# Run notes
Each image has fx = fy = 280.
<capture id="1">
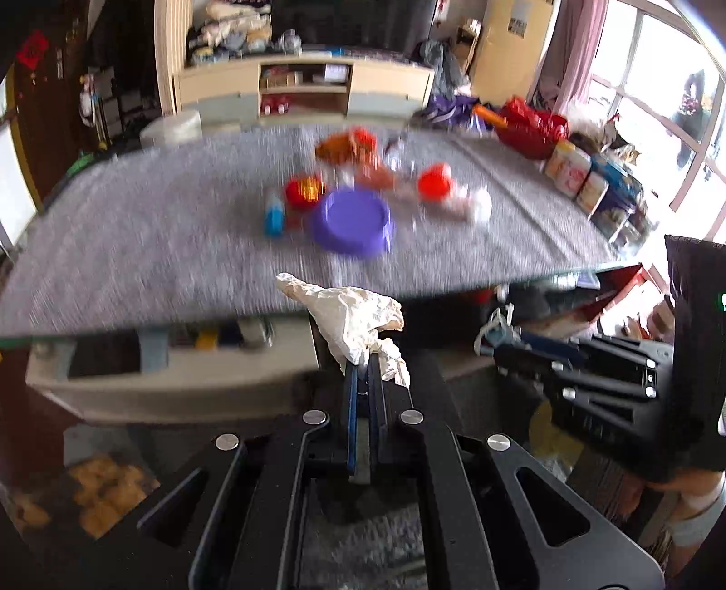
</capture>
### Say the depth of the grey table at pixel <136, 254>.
0.207 meters

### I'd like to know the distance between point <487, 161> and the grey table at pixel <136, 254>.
0.565 meters

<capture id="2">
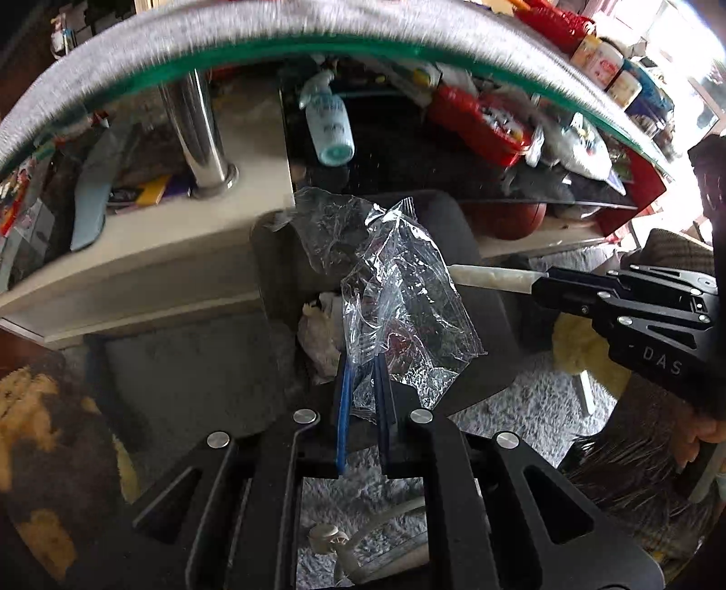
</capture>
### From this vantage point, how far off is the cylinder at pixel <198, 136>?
0.165 meters

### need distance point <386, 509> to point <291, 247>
0.400 meters

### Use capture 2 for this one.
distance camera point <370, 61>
0.291 meters

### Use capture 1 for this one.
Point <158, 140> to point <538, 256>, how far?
1.352 meters

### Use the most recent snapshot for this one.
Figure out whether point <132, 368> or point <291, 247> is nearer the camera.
Point <291, 247>

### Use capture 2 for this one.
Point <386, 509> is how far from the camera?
0.335 meters

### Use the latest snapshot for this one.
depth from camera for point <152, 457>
0.289 meters

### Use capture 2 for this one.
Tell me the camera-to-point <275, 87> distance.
0.301 meters

